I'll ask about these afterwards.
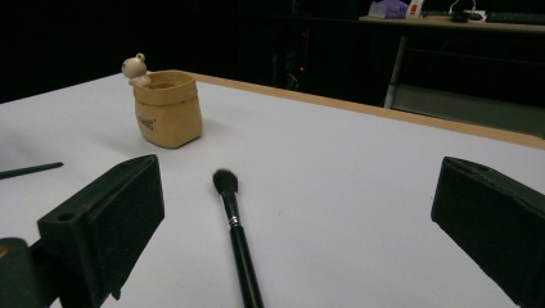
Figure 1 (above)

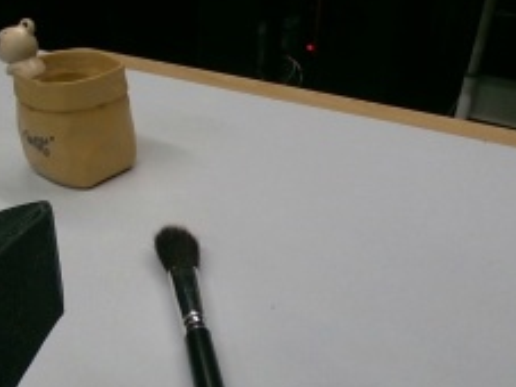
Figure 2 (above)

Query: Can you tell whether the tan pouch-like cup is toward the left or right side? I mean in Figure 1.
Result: Left
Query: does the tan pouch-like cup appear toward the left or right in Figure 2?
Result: Left
